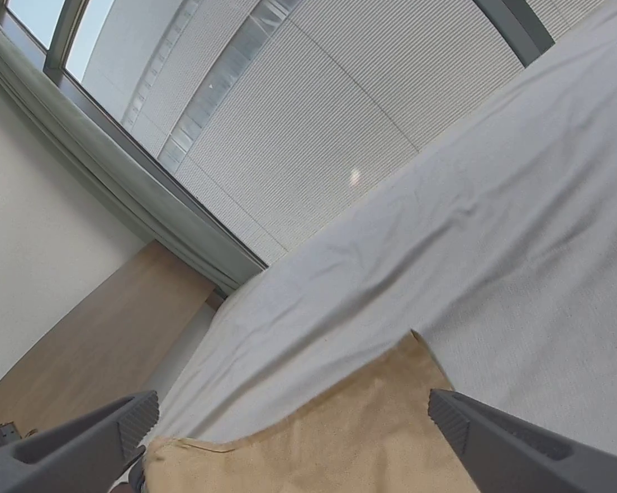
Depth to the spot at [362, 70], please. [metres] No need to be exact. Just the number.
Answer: 0.89
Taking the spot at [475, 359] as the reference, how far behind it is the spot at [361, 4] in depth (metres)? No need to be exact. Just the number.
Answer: 0.55
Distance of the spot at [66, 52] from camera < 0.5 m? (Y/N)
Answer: N
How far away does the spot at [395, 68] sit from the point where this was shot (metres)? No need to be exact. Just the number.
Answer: 0.87
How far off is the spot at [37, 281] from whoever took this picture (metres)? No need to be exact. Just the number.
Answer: 0.88
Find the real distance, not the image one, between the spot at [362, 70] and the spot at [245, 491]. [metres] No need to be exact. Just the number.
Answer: 1.12
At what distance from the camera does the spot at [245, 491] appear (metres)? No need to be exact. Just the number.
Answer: 0.29
